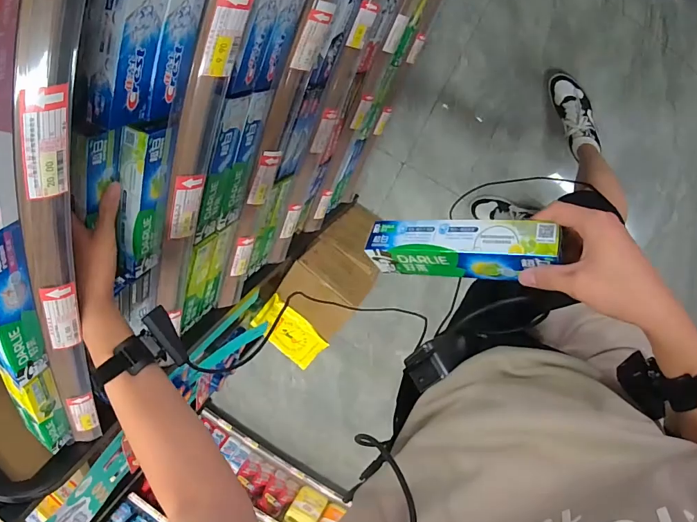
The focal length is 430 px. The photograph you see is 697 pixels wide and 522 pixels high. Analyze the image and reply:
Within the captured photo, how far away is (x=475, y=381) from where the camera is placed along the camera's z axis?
0.416 metres

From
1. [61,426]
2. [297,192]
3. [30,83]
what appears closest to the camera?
[30,83]

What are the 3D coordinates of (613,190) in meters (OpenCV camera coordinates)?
(0.538, -0.159, 0.739)

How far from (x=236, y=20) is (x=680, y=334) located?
0.487m

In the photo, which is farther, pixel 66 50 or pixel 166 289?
pixel 166 289

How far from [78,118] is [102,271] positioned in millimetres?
165

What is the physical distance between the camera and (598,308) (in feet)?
0.978

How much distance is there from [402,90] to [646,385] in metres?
1.117

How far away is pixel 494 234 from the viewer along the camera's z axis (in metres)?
0.379

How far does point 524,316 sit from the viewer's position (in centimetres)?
54.0

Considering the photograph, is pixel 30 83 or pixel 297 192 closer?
pixel 30 83

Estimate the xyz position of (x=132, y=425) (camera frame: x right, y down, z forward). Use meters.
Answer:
(-0.216, 0.160, 0.363)

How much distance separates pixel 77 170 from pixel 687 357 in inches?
23.27

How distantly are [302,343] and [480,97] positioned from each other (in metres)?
0.887

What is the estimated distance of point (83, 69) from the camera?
0.310 meters

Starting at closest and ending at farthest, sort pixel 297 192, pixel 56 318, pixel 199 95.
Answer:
pixel 56 318
pixel 199 95
pixel 297 192

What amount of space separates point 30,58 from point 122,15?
0.324 feet

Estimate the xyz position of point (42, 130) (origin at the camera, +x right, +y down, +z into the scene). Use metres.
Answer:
(-0.216, -0.102, 0.239)

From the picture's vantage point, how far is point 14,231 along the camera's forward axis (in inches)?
10.79

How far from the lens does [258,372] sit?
204.2cm

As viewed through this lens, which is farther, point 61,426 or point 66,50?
point 61,426

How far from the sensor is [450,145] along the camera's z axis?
1249mm

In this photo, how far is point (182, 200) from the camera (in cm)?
48.7
